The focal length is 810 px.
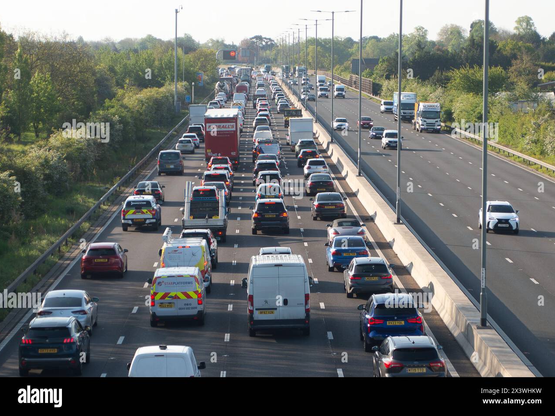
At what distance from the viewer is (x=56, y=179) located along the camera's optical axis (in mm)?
46534

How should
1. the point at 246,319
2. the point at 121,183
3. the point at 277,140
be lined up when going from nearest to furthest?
the point at 246,319 < the point at 121,183 < the point at 277,140

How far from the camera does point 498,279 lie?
28.2 m

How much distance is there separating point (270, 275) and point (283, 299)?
2.43ft

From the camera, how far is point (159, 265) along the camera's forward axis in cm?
3082

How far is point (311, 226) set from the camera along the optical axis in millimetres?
38964

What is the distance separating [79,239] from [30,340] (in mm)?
18329

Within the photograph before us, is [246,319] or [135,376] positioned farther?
[246,319]

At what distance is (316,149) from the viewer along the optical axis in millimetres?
65242

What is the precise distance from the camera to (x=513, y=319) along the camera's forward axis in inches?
913

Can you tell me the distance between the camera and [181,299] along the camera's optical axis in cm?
2269

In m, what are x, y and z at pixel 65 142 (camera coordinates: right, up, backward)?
(-13.90, 4.28, -53.29)

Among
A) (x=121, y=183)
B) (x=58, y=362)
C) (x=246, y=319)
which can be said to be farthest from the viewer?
(x=121, y=183)

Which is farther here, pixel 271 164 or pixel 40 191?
pixel 271 164

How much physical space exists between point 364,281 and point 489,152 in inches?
1853

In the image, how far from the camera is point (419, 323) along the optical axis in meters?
20.1

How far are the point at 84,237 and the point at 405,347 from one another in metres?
23.1

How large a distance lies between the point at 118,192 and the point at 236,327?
89.8 feet

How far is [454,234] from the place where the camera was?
36.0 metres

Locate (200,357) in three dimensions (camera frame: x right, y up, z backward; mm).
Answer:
(-1870, -3661, -19833)

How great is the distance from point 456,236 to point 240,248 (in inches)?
375

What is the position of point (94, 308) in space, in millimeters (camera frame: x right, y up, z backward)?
(-5170, -2822, -22889)
